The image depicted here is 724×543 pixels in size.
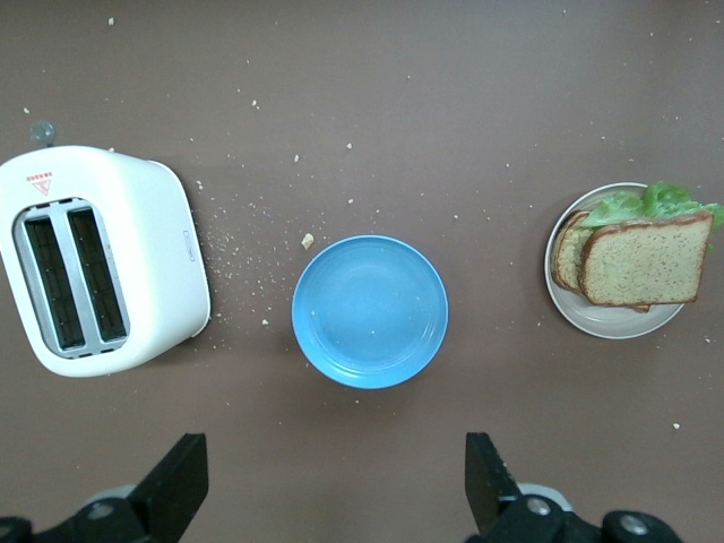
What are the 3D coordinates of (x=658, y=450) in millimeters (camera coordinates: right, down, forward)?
(406, 241, 601)

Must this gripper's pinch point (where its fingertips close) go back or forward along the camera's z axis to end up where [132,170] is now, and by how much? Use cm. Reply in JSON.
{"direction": "forward", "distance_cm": 27.1}

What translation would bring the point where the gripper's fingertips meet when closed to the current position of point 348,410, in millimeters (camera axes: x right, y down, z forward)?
(-12, 119, 431)

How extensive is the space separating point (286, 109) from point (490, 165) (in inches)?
10.54

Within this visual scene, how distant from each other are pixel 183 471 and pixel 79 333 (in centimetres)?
37.6

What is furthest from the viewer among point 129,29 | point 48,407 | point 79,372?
point 48,407

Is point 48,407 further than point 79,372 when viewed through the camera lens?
Yes

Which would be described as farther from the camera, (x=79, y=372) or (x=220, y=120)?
(x=220, y=120)

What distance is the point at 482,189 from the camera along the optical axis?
56.2cm

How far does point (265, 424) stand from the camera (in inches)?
23.55

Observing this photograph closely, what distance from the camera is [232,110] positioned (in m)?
0.550

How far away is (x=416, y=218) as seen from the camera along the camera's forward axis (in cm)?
56.6

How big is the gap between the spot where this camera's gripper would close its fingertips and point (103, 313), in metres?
0.362

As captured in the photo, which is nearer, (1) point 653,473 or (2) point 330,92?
(2) point 330,92

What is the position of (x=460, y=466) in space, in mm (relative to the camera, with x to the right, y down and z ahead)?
(132, 263, 604)

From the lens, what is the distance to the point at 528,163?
0.559 metres

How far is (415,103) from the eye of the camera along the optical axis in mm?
549

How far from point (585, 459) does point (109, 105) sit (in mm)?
787

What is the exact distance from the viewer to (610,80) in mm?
546

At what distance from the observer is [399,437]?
23.60 inches

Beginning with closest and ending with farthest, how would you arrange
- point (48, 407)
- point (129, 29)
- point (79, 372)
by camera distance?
point (79, 372) → point (129, 29) → point (48, 407)

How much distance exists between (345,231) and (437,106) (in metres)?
0.194

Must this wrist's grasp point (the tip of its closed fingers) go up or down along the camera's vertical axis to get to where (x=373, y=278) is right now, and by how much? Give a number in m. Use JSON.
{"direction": "up", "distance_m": 0.059}

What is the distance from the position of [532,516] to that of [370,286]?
47.3 cm

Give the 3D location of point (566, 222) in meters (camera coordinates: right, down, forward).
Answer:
(0.256, -0.069, 0.557)

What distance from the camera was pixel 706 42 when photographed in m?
0.540

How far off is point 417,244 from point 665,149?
34.0 centimetres
